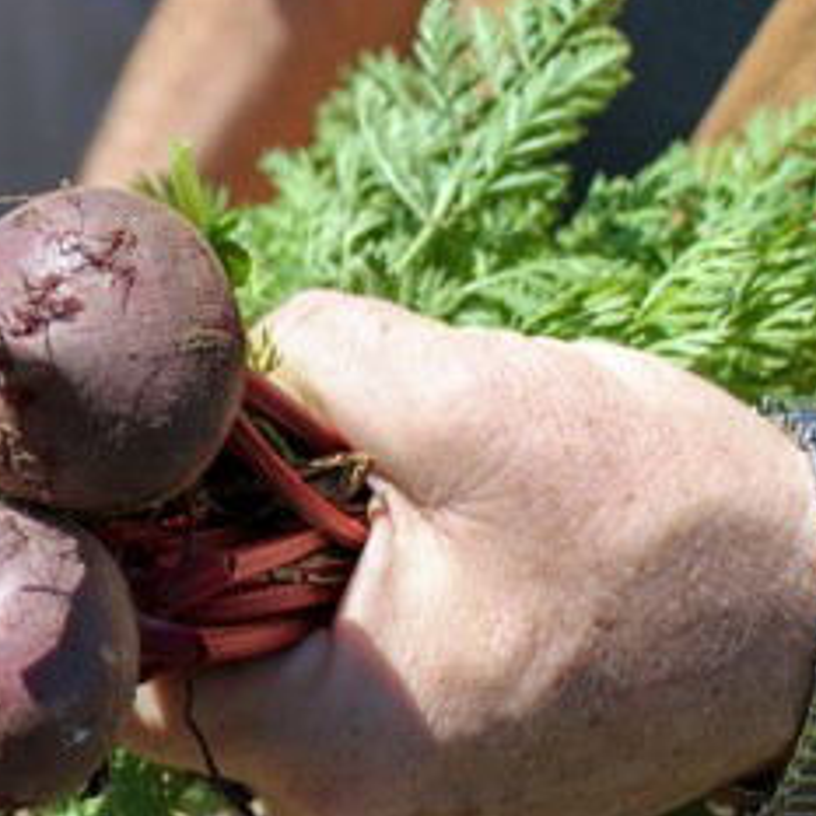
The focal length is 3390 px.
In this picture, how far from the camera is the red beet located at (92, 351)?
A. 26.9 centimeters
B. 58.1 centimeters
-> B
